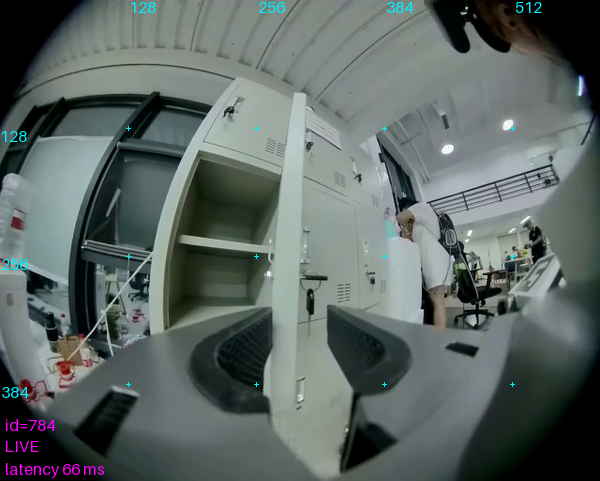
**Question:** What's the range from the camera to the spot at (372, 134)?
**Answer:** about 1.365 m

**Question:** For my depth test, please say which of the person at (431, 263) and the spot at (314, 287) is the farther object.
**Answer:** the person at (431, 263)

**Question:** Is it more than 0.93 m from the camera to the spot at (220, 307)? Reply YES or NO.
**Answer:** NO

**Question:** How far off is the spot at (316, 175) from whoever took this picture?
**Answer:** about 0.485 m

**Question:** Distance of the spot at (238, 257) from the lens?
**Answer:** about 0.668 m

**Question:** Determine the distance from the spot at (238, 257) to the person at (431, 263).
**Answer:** about 1.371 m

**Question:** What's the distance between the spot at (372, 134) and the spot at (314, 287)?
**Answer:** about 1.886 m

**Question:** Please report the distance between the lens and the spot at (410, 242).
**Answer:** about 0.826 m

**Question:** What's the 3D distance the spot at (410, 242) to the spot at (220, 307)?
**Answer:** about 1.126 m

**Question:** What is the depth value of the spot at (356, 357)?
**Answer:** about 0.072 m

